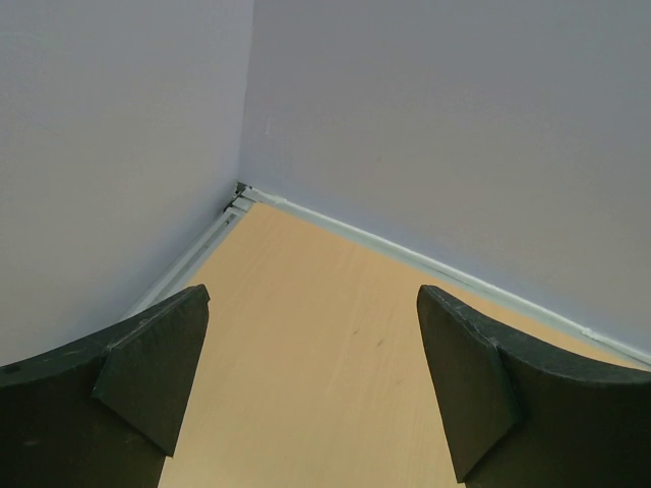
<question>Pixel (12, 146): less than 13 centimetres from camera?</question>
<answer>no</answer>
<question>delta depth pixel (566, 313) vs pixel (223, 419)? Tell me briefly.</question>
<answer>That's about 23.4 centimetres.</answer>
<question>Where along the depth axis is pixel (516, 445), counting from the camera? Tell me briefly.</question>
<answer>7.5 centimetres.</answer>
